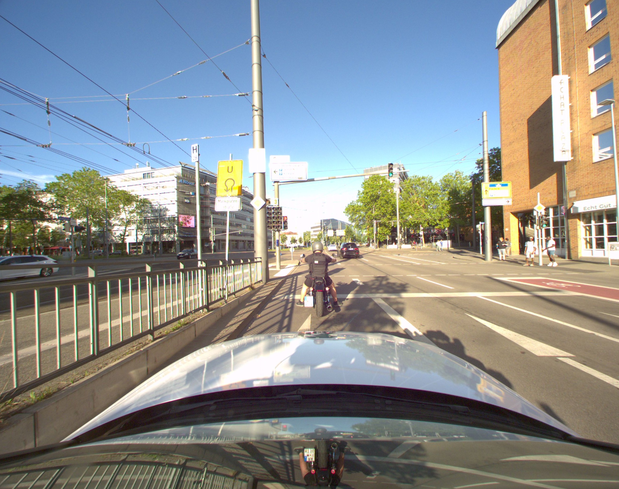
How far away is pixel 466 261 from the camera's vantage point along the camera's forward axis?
718 inches

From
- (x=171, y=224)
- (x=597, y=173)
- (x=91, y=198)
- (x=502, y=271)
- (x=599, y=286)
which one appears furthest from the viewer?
(x=171, y=224)

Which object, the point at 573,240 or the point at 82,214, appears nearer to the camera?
the point at 573,240

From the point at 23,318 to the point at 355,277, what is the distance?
374 inches

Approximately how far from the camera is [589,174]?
14693 millimetres

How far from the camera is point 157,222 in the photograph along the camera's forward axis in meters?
66.3

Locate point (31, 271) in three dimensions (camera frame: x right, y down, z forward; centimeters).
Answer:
(-1730, 173, 1420)

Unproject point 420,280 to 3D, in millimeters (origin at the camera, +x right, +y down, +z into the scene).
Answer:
(4307, 1504, 9321)

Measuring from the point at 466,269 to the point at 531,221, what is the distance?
6006 millimetres

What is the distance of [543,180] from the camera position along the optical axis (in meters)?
17.8

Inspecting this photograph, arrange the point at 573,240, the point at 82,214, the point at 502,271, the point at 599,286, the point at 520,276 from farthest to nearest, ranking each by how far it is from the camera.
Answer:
the point at 82,214 > the point at 573,240 > the point at 502,271 > the point at 520,276 > the point at 599,286

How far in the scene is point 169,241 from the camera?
68.0 m

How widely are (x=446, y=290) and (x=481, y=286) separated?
1710 millimetres

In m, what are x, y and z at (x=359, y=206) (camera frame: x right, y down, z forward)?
(12.27, -9.69, 62.14)

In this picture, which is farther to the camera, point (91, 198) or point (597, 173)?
point (91, 198)

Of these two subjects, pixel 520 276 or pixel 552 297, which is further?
pixel 520 276

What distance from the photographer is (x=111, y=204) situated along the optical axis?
48823 millimetres

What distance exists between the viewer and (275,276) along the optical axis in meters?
10.8

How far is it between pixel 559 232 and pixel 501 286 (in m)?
20.2

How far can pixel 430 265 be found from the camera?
15.7 meters

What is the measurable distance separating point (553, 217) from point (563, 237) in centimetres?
178

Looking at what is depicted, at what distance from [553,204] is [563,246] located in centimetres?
309

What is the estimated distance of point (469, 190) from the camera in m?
58.7
